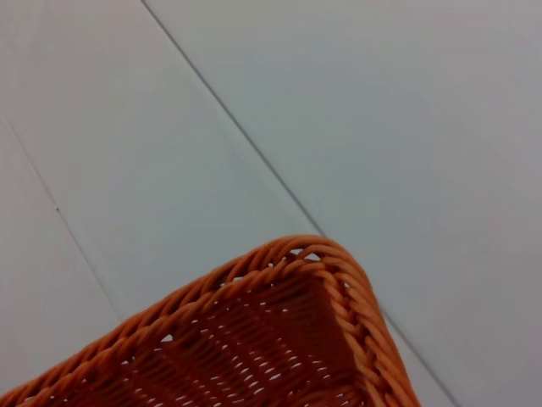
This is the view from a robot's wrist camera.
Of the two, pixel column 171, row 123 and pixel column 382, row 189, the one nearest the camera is pixel column 382, row 189.
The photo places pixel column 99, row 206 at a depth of 61cm.
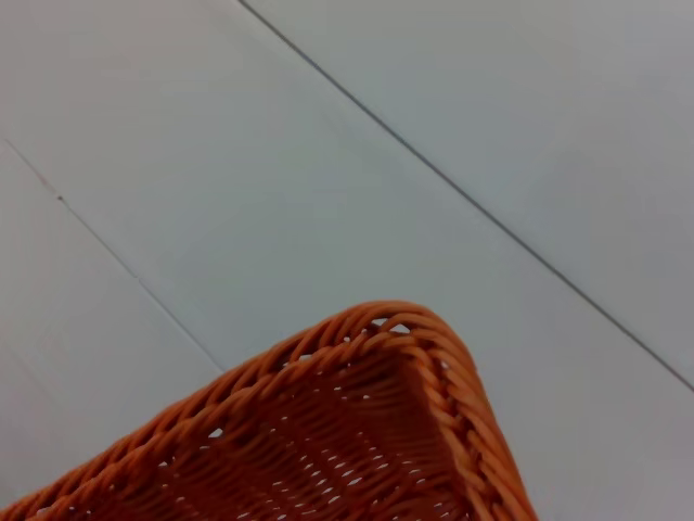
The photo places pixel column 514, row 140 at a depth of 48cm.
